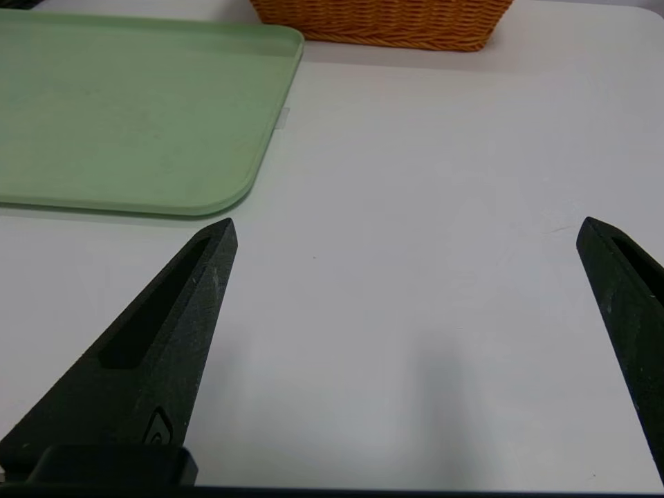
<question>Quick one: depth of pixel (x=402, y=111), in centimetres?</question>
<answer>36 centimetres</answer>
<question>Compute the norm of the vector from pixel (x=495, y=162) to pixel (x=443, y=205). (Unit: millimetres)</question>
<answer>65 millimetres</answer>
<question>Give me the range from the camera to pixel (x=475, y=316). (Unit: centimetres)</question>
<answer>23 centimetres</answer>
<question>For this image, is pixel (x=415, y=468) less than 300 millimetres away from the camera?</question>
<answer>yep</answer>
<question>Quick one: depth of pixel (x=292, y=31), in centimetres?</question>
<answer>44 centimetres</answer>
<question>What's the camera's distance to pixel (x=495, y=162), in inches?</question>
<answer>13 inches</answer>
